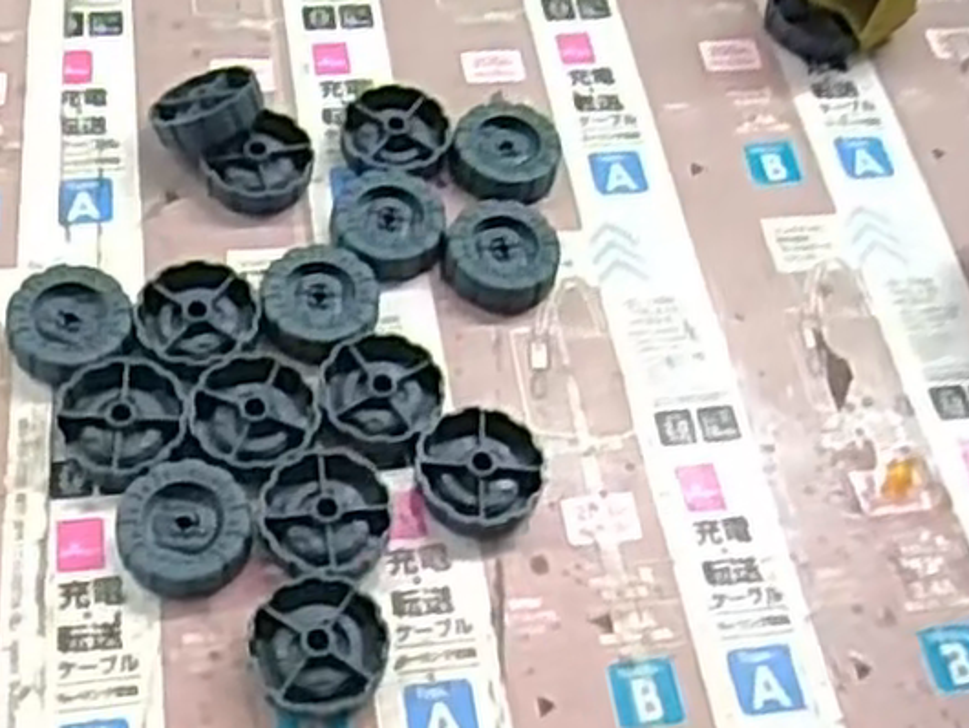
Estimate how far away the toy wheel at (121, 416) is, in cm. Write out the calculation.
Edge pixels: (118, 356), (118, 493)
True span ≈ 4.2 cm
Apparent span = 493 - 356 = 137 px
Focal length ≈ 1290 px
Distance = focal length × true span / apparent span = 1290 × 4.2 / 137 = 39.5 cm
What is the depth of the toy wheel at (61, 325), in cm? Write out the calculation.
Edge pixels: (5, 325), (134, 325)
True span ≈ 4.1 cm
Apparent span = 134 - 5 = 129 px
Distance = focal length × true span / apparent span = 1290 × 4.1 / 129 = 41.0 cm
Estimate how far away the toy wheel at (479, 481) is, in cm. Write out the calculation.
Edge pixels: (477, 406), (478, 540)
True span ≈ 4.1 cm
Apparent span = √((478 - 477)² + (540 - 406)²) = 134 px
Distance = focal length × true span / apparent span = 1290 × 4.1 / 134 = 39.5 cm
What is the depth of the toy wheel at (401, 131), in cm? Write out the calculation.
Edge pixels: (340, 133), (449, 132)
True span ≈ 3.9 cm
Apparent span = √((449 - 340)² + (133 - 132)²) = 109 px
Distance = focal length × true span / apparent span = 1290 × 3.9 / 109 = 46.2 cm
